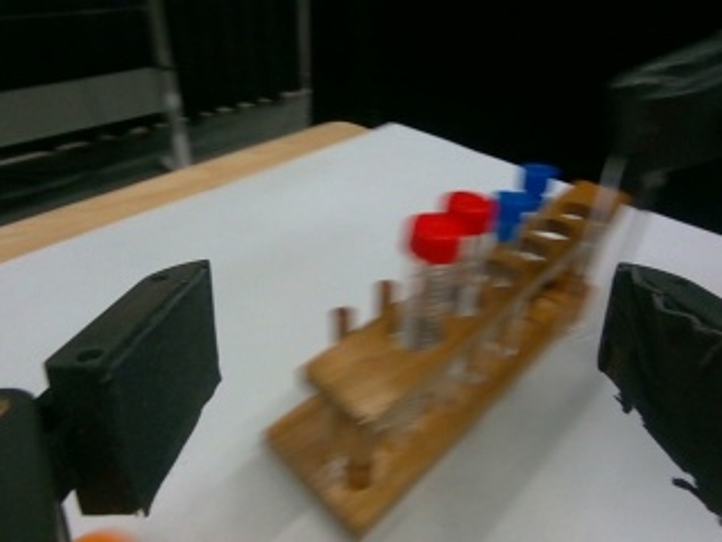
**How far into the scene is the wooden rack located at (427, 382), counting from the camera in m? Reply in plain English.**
The depth of the wooden rack located at (427, 382) is 0.186 m.

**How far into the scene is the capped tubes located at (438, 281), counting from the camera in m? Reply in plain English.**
The depth of the capped tubes located at (438, 281) is 0.180 m.

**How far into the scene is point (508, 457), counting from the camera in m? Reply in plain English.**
The depth of point (508, 457) is 0.250 m.

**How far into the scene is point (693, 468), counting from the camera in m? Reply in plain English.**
The depth of point (693, 468) is 0.072 m.

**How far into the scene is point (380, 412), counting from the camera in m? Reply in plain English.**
The depth of point (380, 412) is 0.167 m.

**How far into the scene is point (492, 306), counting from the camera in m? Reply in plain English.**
The depth of point (492, 306) is 0.216 m.

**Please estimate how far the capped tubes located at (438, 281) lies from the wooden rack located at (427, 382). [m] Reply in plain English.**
The segment joining the capped tubes located at (438, 281) and the wooden rack located at (427, 382) has a length of 0.039 m.

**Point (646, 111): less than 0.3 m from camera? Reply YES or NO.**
YES

